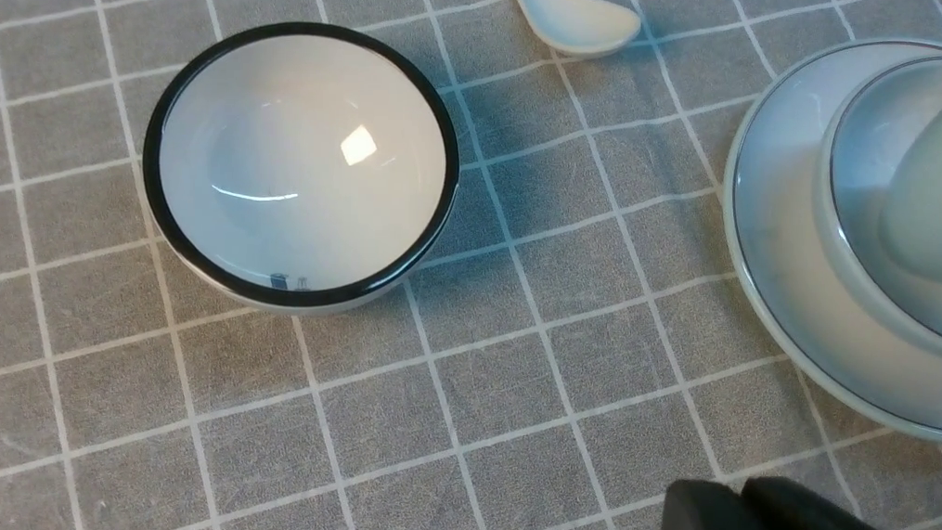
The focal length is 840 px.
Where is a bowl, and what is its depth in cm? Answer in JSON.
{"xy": [302, 161], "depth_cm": 33.4}
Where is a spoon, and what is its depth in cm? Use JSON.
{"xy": [586, 26], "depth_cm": 37.5}
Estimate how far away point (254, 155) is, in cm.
32.8
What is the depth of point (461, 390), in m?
0.335
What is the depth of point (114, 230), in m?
0.344
